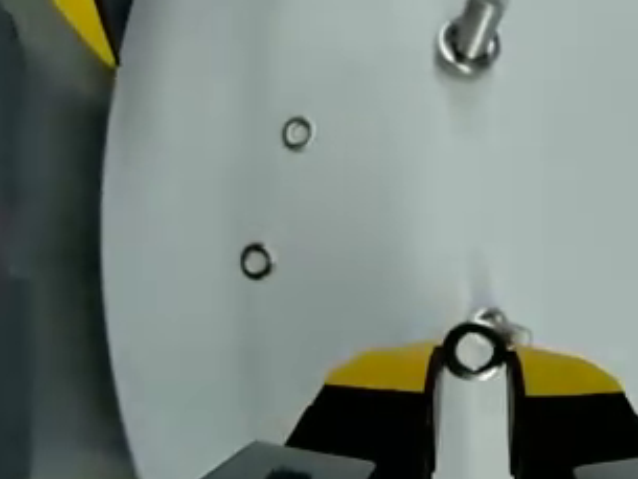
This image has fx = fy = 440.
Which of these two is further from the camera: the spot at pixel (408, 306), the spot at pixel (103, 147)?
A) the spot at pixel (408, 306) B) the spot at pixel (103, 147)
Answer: B) the spot at pixel (103, 147)
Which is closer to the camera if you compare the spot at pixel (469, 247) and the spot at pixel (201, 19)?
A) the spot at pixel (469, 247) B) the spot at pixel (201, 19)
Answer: A) the spot at pixel (469, 247)
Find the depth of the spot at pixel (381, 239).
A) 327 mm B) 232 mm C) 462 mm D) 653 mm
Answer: B) 232 mm
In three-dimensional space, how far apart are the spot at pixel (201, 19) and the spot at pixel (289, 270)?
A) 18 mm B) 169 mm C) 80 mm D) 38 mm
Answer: B) 169 mm
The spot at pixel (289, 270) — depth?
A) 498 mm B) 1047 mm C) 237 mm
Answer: C) 237 mm
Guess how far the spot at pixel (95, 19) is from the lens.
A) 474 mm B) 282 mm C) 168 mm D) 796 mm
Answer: C) 168 mm
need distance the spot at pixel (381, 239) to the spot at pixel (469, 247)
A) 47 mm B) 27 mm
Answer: A) 47 mm
